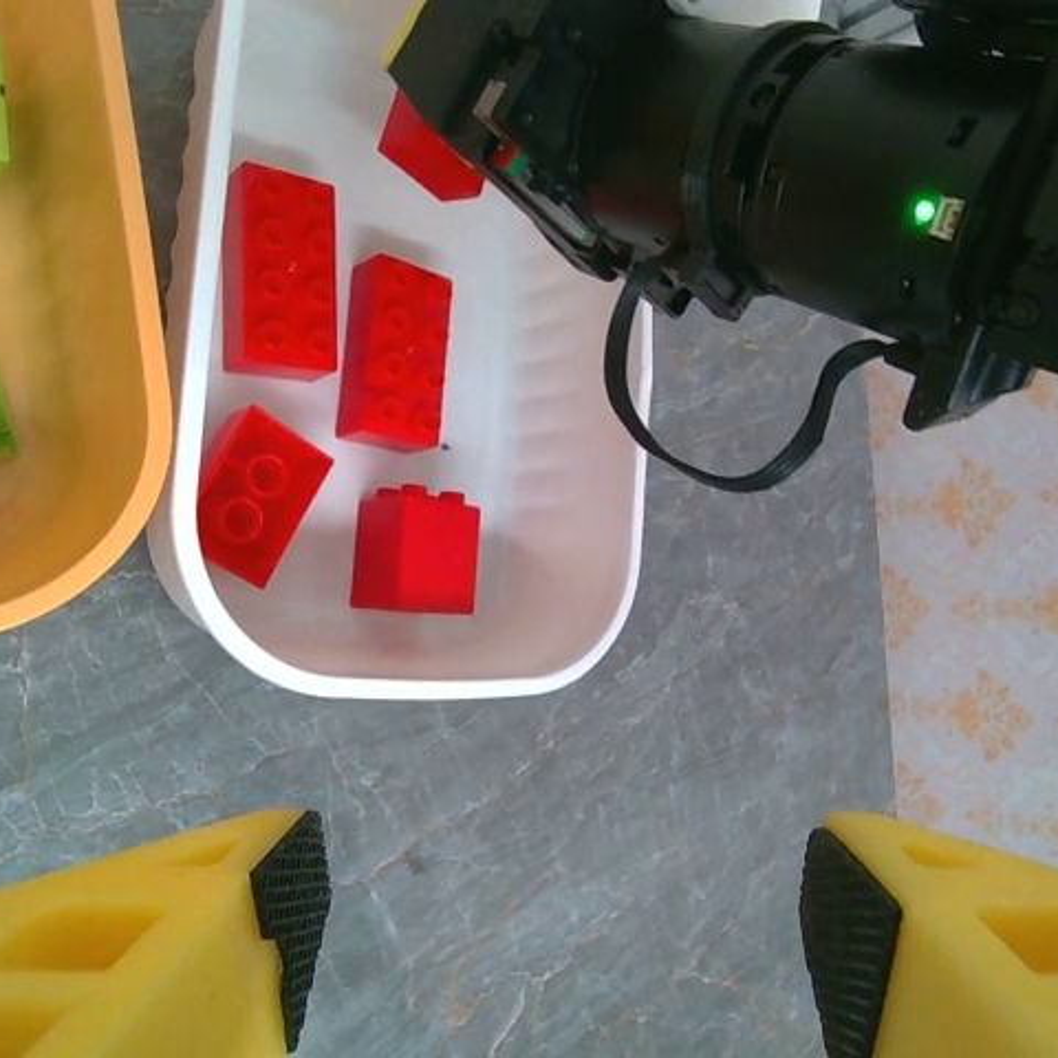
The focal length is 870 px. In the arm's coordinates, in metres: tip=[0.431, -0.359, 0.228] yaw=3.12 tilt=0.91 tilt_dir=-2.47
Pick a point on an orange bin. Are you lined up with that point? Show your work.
Orange bin: pixel (106, 452)
Spot straight below the gripper: (58, 701)
Offset right in the picture ≈ 0.000 m
Offset up in the picture ≈ 0.065 m
Picture right, in the arm's axes = (cos(yaw), sin(yaw)) = (cos(3.12), sin(3.12)) = (-1.000, 0.022)
Picture up, in the arm's axes = (-sin(yaw), cos(yaw)) = (-0.022, -1.000)
Move = offset right × picture right + offset up × picture up = 0.000 × (-1.000, 0.022) + 0.065 × (-0.022, -1.000) = (-0.001, -0.065) m
Goal = tip + move = (0.431, -0.359) + (-0.001, -0.065) = (0.430, -0.424) m
Distance to move = √((-0.001)² + (-0.065)²) = 0.065 m
Lined up (within 0.02 m)? 0.065 ≥ 0.02, so no
